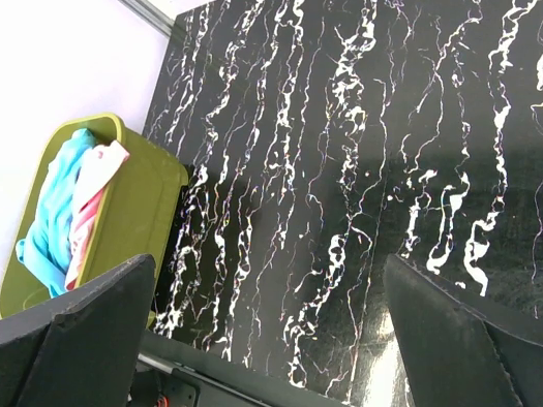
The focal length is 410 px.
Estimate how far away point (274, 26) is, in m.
0.741
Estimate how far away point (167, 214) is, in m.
0.722
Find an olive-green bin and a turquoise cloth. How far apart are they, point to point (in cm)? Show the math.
Olive-green bin: at (140, 197), depth ≈ 66.2 cm
Turquoise cloth: at (43, 250), depth ≈ 63.1 cm
Gap in the image plane ≈ 16.5 cm
Depth gap = 66.2 − 63.1 = 3.1 cm
Total distance = √(gap in the image plane² + depth gap²) = √(16.5² + 3.1²) = 16.8 cm
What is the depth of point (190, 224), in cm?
72.6
